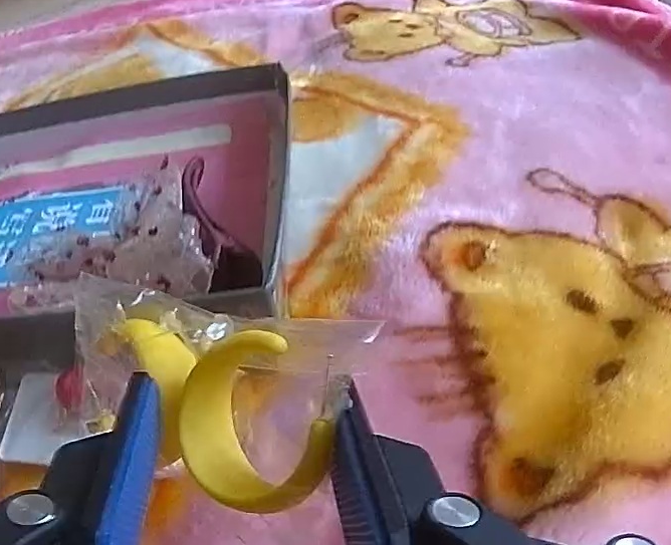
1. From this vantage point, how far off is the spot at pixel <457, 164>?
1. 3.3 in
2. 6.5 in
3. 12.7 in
3. 12.7 in
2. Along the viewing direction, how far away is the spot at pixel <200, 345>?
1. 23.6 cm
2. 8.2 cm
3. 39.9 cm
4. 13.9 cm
4. 13.9 cm
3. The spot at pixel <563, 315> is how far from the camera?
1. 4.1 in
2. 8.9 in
2. 8.9 in
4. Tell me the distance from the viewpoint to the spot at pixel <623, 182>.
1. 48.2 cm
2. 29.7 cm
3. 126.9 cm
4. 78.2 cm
2. 29.7 cm
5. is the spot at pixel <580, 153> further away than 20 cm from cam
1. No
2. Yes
2. Yes
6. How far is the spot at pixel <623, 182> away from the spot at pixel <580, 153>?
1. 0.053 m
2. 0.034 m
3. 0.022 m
2. 0.034 m
